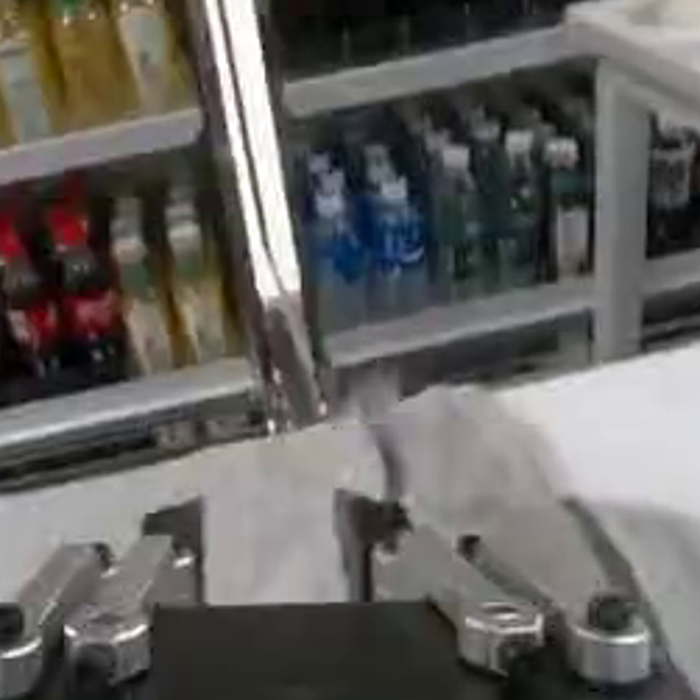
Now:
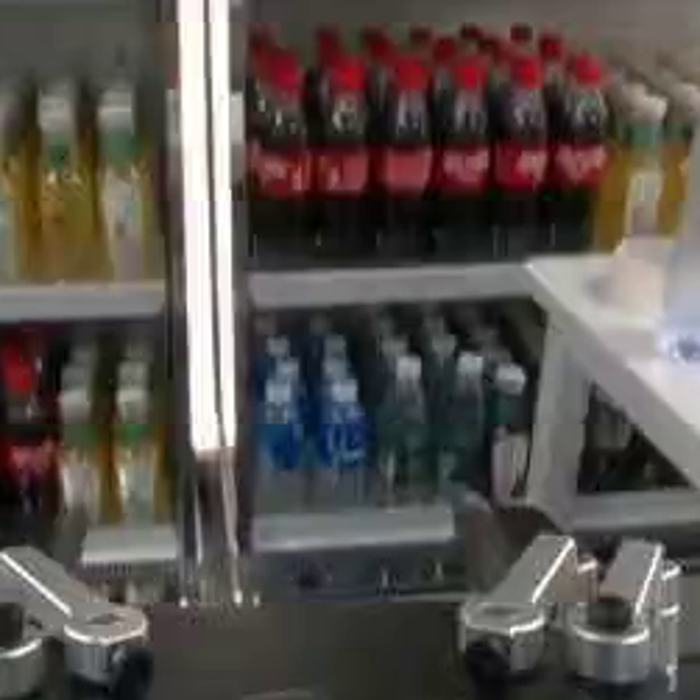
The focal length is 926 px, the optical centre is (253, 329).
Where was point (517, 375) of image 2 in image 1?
[568, 145]
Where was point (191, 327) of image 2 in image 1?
[232, 151]
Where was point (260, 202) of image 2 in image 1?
[281, 5]
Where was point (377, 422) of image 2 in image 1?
[432, 219]
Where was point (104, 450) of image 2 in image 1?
[165, 293]
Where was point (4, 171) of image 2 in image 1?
[16, 19]
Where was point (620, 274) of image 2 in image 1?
out of view
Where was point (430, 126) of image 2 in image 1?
out of view
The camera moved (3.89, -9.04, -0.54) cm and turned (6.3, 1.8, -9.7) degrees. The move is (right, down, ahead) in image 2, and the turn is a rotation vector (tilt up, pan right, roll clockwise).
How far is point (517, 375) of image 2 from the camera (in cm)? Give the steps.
Same point in image 1: (568, 145)
Lens distortion: small
Without the rotation = (568, 145) rotated by (-6.3, -1.8, 9.7) degrees = (550, 302)
Disparity in y = 302 - 375 = -73 px
Pixels from centre = 302 - 329 = -27 px
Depth = (focal length * move down - pixels from centre * move ahead) / disparity = (926 * (-9.04) - (-27) * (-0.54)) / (-73) = (-8371.04 - 14.58) / (-73) = -8385.62 / (-73) = 114.9 cm
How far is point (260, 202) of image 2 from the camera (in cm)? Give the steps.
Same point in image 1: (281, 5)
Lens distortion: small
Without the rotation = (281, 5) rotated by (-6.3, -1.8, 9.7) degrees = (296, 122)
Disparity in y = 122 - 202 = -80 px
Pixels from centre = 122 - 329 = -207 px
Depth = (focal length * move down - pixels from centre * move ahead) / disparity = (926 * (-9.04) - (-207) * (-0.54)) / (-80) = (-8371.04 - 111.78) / (-80) = -8482.82 / (-80) = 106.0 cm
